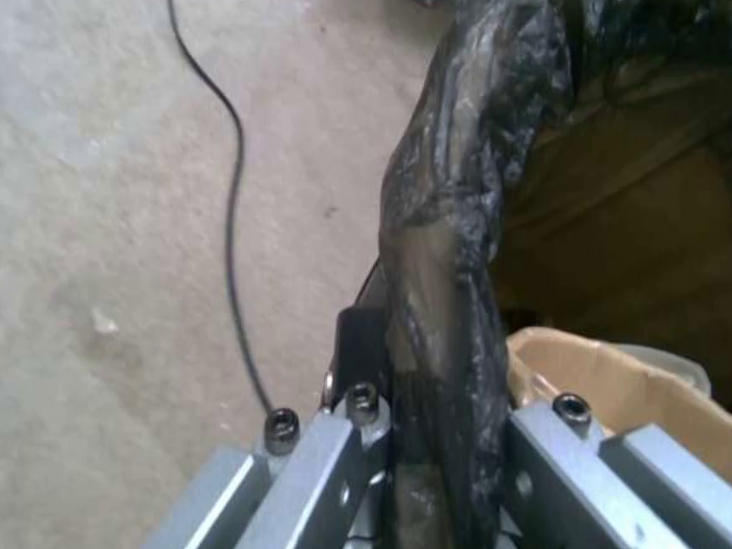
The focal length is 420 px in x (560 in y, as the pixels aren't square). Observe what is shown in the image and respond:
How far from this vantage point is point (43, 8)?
543 millimetres

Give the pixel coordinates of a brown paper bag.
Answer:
(634, 398)

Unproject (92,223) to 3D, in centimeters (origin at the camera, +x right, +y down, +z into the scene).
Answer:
(-29.5, -4.1, 43.6)

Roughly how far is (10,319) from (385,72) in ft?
1.663

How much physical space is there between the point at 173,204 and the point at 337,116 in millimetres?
230

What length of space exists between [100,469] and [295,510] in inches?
14.29

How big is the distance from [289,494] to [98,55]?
61.3cm

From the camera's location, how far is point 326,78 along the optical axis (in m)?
0.592

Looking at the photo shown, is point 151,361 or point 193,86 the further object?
point 193,86

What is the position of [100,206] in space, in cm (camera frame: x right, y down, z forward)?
(-29.2, -5.6, 44.6)

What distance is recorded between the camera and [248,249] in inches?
18.13

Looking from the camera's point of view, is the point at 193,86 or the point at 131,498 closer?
the point at 131,498

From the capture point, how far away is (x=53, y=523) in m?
0.326

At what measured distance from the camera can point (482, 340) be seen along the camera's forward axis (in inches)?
3.65

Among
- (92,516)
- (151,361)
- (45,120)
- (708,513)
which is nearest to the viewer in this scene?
(708,513)

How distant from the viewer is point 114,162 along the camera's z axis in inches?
18.52

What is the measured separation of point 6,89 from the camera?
48.1 cm

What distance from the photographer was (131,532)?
335 mm
